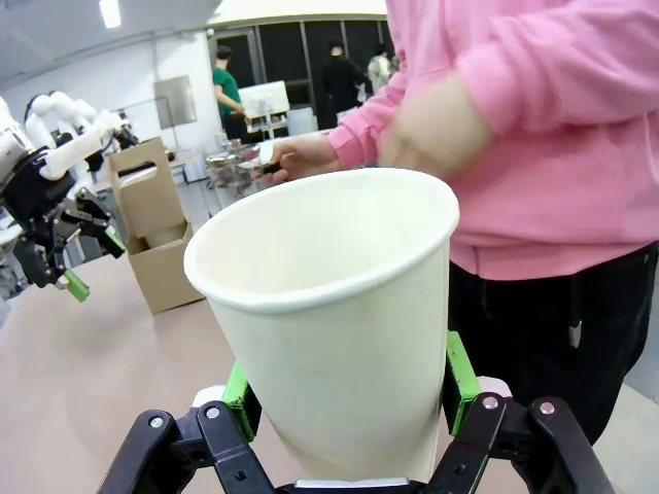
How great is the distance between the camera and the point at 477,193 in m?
0.341

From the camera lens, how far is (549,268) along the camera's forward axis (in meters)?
0.327

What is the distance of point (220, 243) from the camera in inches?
4.38

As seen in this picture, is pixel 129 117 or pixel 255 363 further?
pixel 129 117

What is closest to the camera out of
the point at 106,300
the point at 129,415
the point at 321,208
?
the point at 321,208

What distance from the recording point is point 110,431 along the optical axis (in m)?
0.292

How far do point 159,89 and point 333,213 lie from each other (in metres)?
6.340

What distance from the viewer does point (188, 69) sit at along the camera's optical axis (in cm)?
526.5

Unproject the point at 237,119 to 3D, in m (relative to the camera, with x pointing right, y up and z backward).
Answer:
(-1.087, 1.596, -4.147)

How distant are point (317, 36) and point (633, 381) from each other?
6.307m

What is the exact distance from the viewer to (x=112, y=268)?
2.202ft

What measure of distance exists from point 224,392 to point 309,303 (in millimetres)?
59

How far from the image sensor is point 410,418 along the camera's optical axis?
10.1 centimetres

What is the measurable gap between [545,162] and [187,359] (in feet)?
1.352

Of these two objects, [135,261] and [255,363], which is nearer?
[255,363]

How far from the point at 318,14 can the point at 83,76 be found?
399.3cm

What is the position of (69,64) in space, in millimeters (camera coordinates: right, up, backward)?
(-4183, 3075, -4423)

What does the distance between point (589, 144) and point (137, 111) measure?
20.785ft

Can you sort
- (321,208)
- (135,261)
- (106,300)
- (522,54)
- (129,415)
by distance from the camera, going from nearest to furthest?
(321,208)
(522,54)
(129,415)
(135,261)
(106,300)

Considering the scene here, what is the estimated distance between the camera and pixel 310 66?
576.5 centimetres

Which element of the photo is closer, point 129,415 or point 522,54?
point 522,54

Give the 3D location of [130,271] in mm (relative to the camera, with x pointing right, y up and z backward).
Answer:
(-377, -30, -643)

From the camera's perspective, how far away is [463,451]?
7.9cm
